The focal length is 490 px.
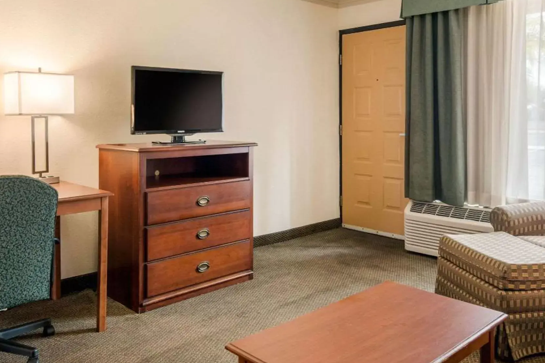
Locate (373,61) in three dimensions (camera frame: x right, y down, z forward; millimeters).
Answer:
(961, -1147, 4544)

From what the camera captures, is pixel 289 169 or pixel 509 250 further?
pixel 289 169

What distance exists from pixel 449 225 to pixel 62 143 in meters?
2.92

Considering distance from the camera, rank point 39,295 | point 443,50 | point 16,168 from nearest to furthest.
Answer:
point 39,295 → point 16,168 → point 443,50

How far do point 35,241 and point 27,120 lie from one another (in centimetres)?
113

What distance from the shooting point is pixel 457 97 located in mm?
3865

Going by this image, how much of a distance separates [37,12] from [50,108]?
28.0 inches

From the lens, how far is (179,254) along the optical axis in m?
3.10

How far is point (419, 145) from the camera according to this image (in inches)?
161

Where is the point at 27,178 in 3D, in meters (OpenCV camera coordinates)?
(-1.05, -0.02, 2.10)

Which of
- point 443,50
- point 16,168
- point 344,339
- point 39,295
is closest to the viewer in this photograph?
point 344,339

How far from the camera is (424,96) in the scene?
405cm

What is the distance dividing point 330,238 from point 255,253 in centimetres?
83

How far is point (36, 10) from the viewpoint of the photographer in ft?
9.70

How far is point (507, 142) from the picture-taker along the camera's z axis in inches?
146

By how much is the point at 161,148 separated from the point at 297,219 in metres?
2.03

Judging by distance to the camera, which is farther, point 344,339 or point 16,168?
point 16,168

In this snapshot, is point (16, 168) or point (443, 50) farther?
point (443, 50)

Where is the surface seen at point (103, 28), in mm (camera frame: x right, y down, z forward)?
(-1145, -1040, 3249)

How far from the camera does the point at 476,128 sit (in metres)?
3.89

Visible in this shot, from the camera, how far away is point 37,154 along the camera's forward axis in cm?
306

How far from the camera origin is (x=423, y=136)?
13.3 ft

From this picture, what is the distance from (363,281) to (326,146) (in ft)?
5.79
